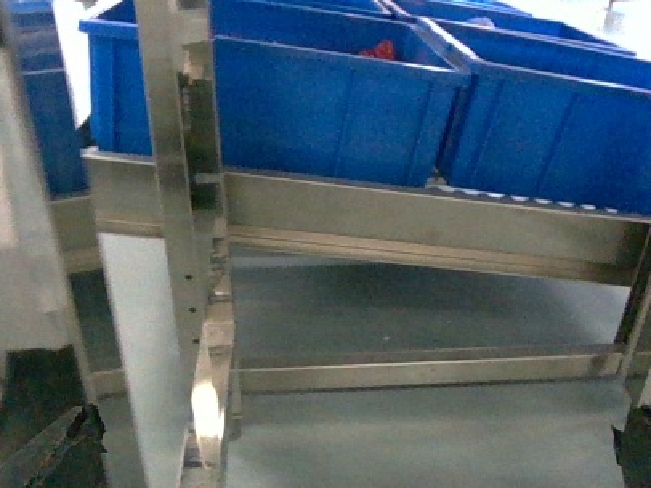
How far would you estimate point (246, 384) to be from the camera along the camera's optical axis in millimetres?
914

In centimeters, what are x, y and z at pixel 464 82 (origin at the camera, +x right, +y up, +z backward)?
(17.4, 20.3, -82.7)

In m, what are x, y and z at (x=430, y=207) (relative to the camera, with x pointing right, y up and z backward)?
(0.138, 0.047, -0.857)

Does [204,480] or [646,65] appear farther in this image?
[646,65]

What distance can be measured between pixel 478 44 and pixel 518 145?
0.340 metres

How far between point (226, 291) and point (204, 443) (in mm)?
209

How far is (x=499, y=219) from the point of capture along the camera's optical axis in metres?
0.875

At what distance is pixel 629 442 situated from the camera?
0.099 metres

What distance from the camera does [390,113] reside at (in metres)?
0.845

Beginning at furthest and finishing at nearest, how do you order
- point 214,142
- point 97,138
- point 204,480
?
1. point 97,138
2. point 214,142
3. point 204,480

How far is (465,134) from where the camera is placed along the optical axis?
2.877 feet

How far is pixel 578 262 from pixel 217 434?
0.578 m

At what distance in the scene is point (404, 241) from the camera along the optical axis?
880 mm

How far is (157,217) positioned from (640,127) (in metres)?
0.664

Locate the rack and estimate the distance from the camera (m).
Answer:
[193,281], 0.776 m

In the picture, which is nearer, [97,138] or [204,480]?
[204,480]

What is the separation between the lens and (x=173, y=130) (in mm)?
701

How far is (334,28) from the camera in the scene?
43.60 inches
